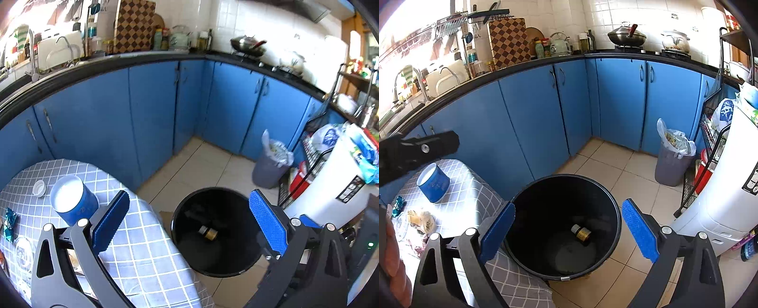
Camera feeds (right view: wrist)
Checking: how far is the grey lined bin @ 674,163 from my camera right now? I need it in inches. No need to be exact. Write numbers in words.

Twenty-seven inches

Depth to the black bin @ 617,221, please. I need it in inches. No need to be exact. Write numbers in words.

Nine inches

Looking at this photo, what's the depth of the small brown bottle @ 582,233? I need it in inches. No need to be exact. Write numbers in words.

Sixteen inches

